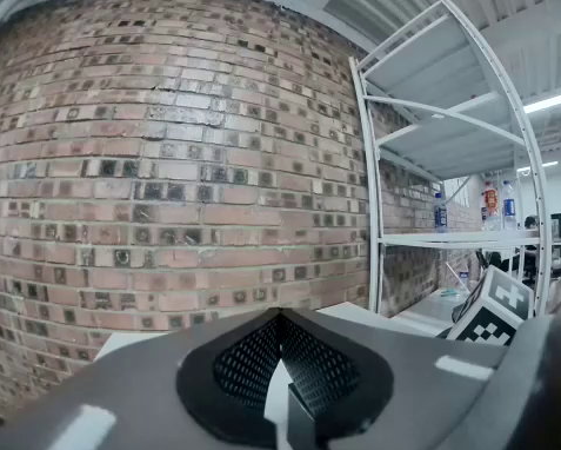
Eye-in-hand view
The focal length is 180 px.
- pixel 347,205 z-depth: 70cm.
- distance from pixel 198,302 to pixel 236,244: 20cm.
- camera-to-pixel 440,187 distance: 123cm.
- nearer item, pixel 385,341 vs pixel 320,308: Pixel 385,341.
